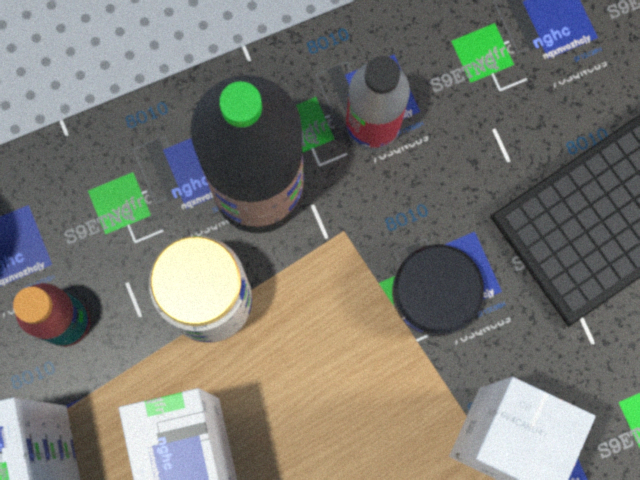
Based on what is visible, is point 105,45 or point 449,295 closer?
point 449,295

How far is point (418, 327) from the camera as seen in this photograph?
1.15 m

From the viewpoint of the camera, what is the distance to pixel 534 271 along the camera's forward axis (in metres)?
1.18

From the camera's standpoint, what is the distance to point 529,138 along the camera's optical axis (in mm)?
1215

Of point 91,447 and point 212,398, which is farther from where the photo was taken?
point 91,447

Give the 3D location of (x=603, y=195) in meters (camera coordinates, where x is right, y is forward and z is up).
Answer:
(0.274, 1.191, 0.043)

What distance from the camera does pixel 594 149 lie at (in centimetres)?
119.9

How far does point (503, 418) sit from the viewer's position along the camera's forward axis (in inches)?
38.38

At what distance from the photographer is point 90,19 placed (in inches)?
85.23

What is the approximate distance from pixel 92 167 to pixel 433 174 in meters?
0.33

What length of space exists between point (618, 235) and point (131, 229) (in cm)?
47.0

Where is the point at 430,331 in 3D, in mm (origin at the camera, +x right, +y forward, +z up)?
(103, 1149, -85)

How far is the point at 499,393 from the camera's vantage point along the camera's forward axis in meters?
1.01

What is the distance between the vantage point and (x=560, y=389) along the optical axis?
117.5 cm

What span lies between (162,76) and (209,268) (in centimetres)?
116.4

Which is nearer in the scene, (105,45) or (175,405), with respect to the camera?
(175,405)

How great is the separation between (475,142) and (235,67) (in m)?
0.25

